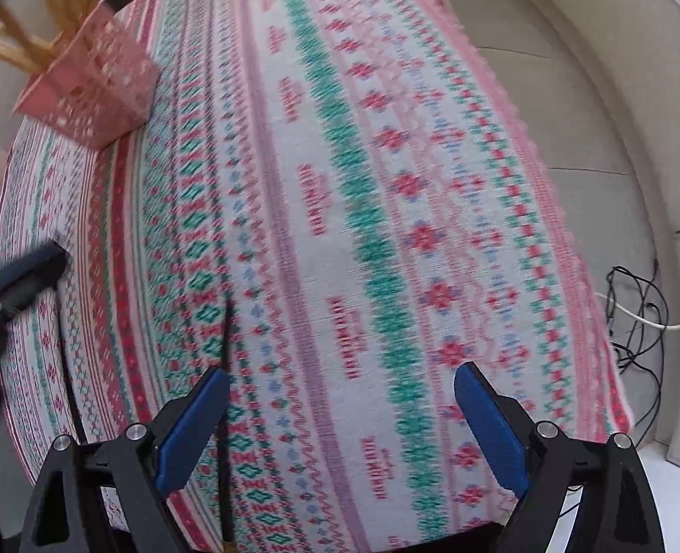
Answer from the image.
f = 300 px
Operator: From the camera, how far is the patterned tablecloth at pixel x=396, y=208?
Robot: It's roughly 5.7 in from the lens.
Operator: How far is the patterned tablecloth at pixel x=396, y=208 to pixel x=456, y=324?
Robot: Around 2.5 in.
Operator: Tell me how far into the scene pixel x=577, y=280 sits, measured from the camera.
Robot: I'd estimate 5.1 in.
